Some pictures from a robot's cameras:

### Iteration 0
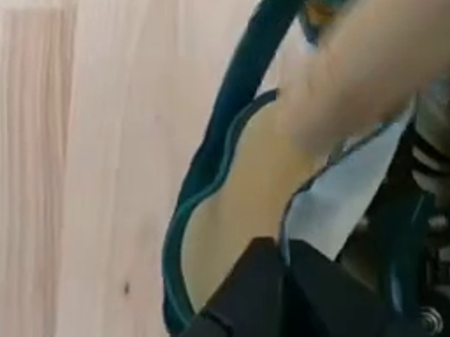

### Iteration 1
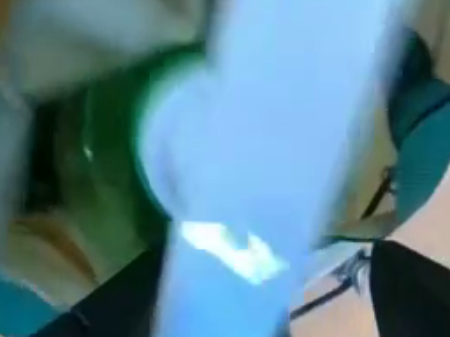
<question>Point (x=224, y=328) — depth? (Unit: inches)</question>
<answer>~2.8 inches</answer>
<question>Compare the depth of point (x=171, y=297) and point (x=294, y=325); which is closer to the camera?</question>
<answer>point (x=171, y=297)</answer>
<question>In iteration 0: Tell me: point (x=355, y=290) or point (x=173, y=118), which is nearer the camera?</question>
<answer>point (x=355, y=290)</answer>
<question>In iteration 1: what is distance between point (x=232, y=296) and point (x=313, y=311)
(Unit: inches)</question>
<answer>~7.8 inches</answer>
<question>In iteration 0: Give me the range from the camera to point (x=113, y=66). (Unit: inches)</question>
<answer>~10.2 inches</answer>
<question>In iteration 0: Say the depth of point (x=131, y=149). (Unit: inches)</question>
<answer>~9.8 inches</answer>
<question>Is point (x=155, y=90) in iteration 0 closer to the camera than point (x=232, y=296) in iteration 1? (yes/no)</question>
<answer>no</answer>
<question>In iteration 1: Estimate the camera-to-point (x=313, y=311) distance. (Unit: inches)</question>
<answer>~10.1 inches</answer>
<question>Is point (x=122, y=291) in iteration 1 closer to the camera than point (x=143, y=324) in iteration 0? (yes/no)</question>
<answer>yes</answer>
